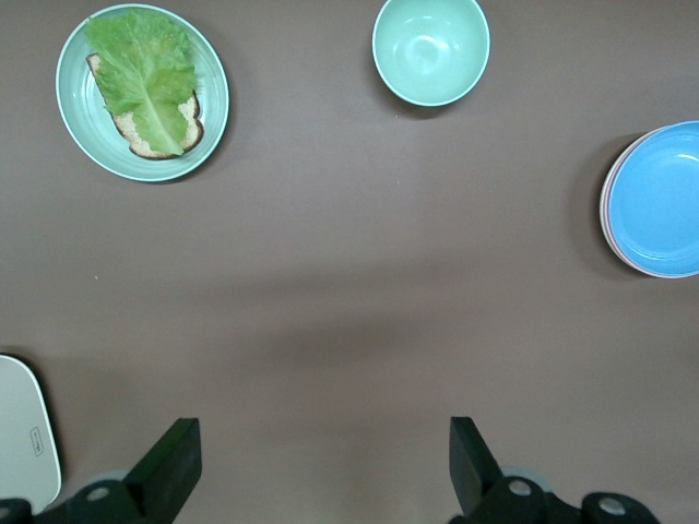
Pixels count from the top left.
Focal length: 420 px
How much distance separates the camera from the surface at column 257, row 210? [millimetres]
It's about 552 millimetres away.

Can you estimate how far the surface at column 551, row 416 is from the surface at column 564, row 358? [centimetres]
~9.2 centimetres

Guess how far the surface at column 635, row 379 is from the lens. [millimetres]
Roughly 619 millimetres from the viewpoint.

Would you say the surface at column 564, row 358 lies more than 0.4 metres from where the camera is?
Yes

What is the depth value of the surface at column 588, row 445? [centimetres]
Depth: 63.6 centimetres.

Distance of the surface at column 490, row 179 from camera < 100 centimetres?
Yes

